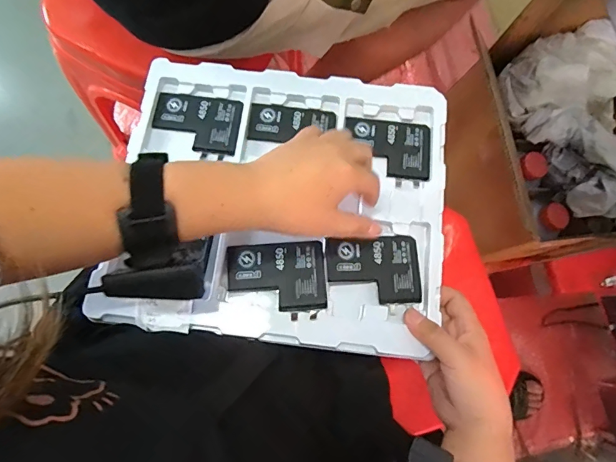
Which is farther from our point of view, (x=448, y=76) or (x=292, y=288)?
(x=448, y=76)

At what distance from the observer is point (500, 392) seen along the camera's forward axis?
0.34 metres

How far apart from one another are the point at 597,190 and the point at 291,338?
2.115ft

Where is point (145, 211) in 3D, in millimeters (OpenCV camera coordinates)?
(-105, -12, 275)

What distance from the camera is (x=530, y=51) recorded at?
2.602 feet

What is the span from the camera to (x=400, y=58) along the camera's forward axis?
715 mm

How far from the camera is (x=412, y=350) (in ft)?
1.26

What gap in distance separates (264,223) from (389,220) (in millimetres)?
150

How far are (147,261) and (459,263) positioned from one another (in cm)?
42.5

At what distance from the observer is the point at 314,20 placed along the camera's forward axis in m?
0.54

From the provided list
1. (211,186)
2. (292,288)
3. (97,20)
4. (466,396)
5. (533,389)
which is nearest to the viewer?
(211,186)

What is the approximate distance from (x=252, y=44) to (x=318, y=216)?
308 millimetres

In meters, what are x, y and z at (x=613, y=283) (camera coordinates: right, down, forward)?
(0.293, 0.050, 0.408)

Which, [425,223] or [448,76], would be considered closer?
[425,223]

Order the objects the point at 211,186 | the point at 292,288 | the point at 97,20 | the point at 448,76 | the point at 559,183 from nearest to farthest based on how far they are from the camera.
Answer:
the point at 211,186
the point at 292,288
the point at 97,20
the point at 559,183
the point at 448,76

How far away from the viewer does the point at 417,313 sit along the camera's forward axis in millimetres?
385

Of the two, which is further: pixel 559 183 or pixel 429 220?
pixel 559 183

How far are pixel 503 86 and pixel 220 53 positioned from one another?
0.53m

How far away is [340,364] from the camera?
47.5 centimetres

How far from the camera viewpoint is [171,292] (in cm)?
31.7

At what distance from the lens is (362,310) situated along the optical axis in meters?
0.40

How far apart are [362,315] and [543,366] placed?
0.81m

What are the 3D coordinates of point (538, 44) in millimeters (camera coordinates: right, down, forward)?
(425, -343, 783)
